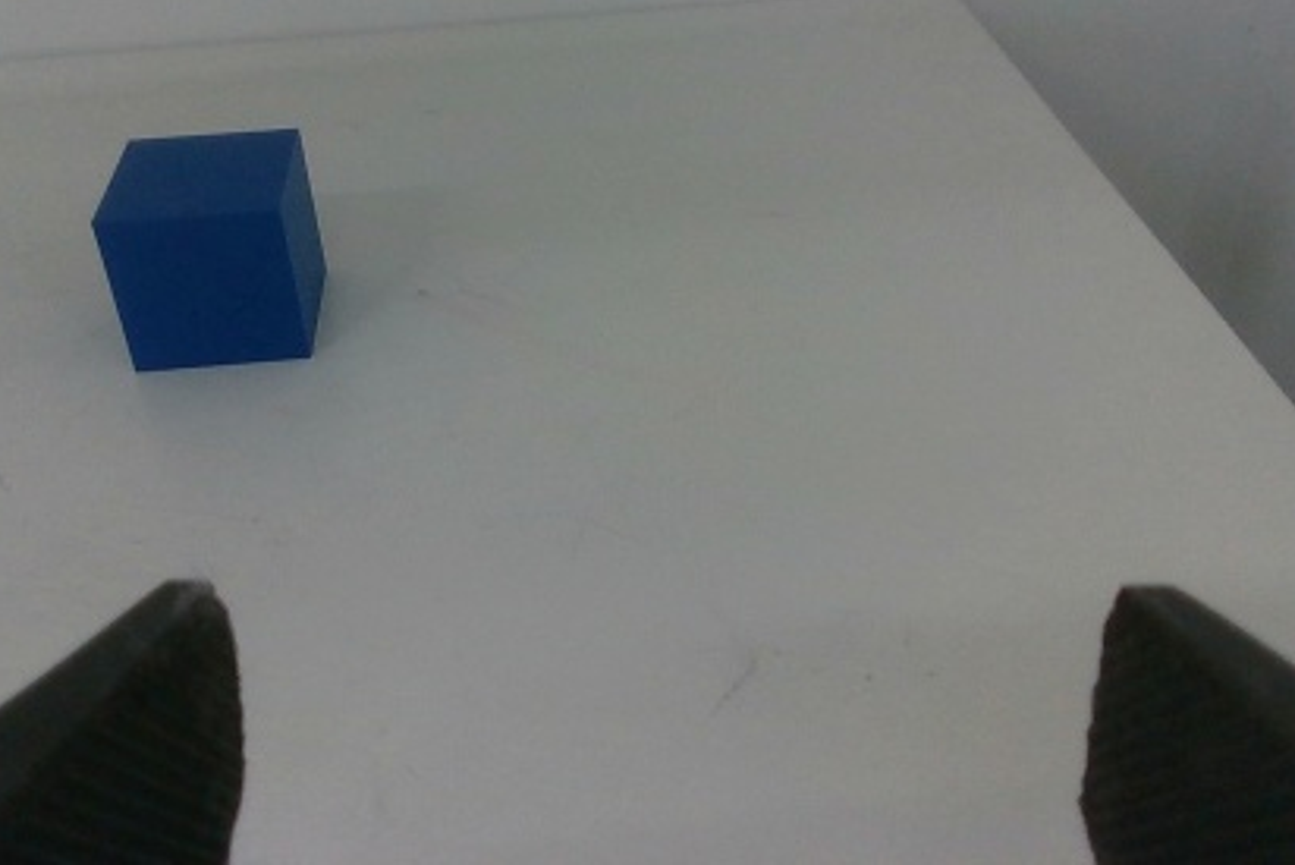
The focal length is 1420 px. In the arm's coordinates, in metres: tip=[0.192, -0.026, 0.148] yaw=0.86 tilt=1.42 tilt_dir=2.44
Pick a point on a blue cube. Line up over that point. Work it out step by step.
Blue cube: at (212, 253)
Spot straight below the gripper: below the picture
Gap right in the picture ≈ -0.116 m
Gap up in the picture ≈ 0.260 m
Picture right, in the arm's axes = (cos(yaw), sin(yaw)) = (cos(0.86), sin(0.86)) = (0.652, 0.758)
Picture up, in the arm's axes = (-sin(yaw), cos(yaw)) = (-0.758, 0.652)
Move = gap right × picture right + gap up × picture up = -0.116 × (0.652, 0.758) + 0.260 × (-0.758, 0.652) = (-0.273, 0.082) m
Target = tip + move = (0.192, -0.026) + (-0.273, 0.082) = (-0.081, 0.056) m
Length of the move = √((-0.273)² + 0.082²) = 0.285 m
Lined up before moving (within 0.02 m)? 0.285 ≥ 0.02, so no
